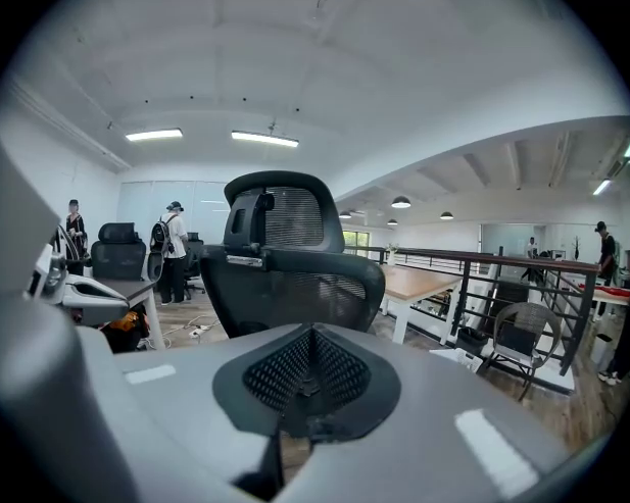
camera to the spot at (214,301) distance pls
Estimated at 42.9 centimetres.
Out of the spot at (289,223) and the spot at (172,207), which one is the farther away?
The spot at (172,207) is the farther one.
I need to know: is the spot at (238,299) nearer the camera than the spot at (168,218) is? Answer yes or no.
Yes
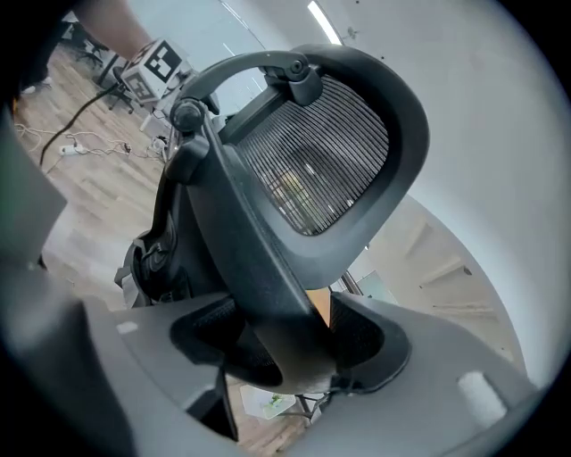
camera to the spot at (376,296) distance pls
Estimated at 477.3 centimetres.
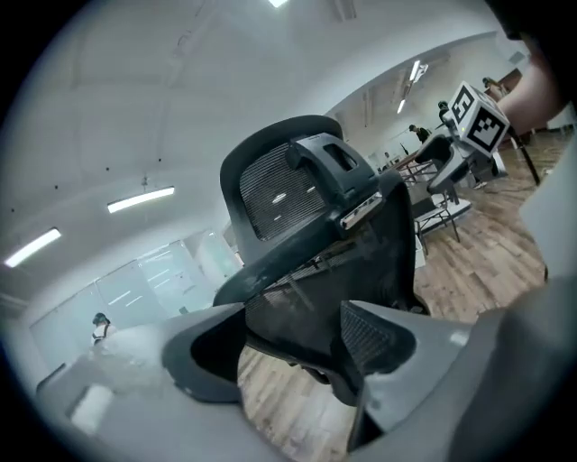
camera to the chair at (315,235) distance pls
Estimated at 16.8 centimetres.
